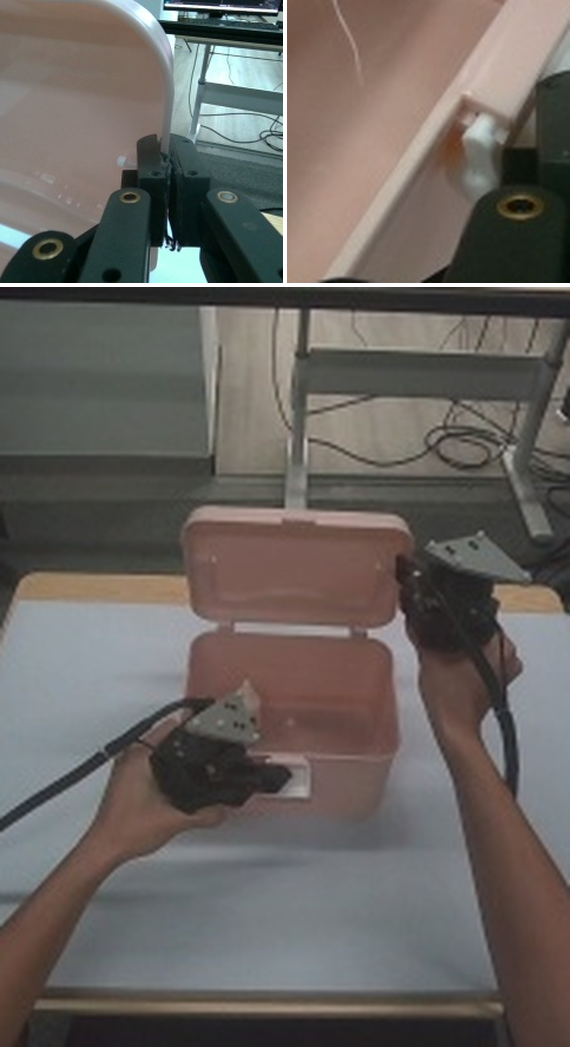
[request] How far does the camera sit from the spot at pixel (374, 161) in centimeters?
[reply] 22.9 cm
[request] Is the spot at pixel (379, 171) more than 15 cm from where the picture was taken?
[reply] yes
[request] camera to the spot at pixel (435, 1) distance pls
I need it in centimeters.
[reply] 26.5 cm
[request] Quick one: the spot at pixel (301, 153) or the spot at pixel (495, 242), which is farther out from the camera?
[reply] the spot at pixel (301, 153)
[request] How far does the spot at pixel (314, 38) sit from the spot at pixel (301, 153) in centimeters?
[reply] 5.6 cm
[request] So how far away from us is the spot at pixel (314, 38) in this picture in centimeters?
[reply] 26.1 cm
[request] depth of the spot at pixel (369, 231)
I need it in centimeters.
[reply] 8.0 cm
